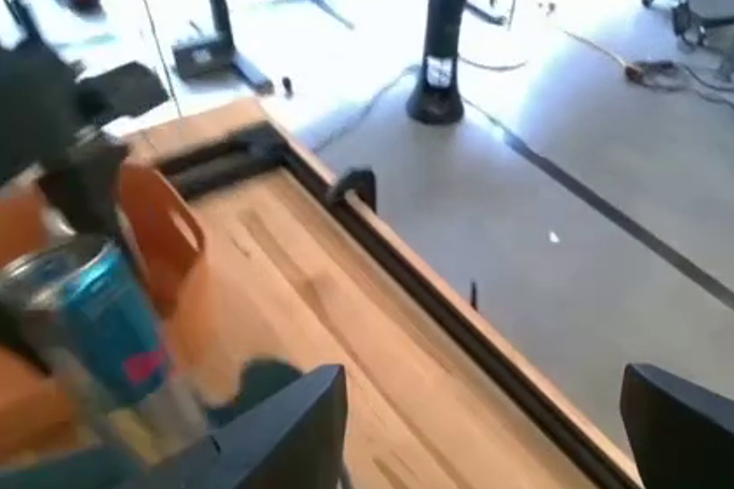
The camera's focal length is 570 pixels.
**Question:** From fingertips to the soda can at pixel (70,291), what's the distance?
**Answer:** Estimated at 21.2 cm.

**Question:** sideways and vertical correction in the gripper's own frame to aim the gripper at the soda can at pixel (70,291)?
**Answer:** Move 16.7 cm left and 2.8 cm down.

